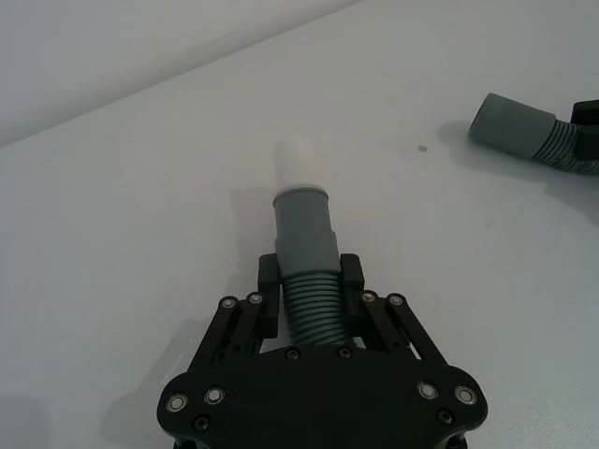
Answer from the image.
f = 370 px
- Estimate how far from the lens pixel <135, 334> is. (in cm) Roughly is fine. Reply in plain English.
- It's roughly 15cm from the lens.
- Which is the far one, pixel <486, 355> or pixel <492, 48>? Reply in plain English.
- That's pixel <492, 48>.
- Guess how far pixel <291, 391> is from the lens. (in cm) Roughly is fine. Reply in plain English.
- About 9cm from the camera.
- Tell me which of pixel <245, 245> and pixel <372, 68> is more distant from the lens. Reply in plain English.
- Pixel <372, 68>, I'd say.
